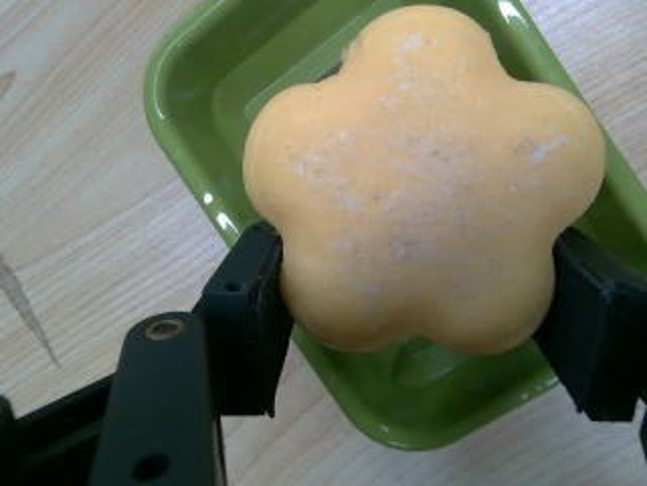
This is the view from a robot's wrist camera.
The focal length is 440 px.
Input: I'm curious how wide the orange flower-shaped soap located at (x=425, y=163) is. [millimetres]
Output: I'd say 62 millimetres.
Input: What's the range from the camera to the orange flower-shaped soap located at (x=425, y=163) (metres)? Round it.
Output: It's roughly 0.07 metres from the lens.
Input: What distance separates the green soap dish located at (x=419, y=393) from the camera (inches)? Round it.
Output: 5 inches or so.
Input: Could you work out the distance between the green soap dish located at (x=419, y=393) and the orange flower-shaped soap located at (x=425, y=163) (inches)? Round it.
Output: Just about 3 inches.
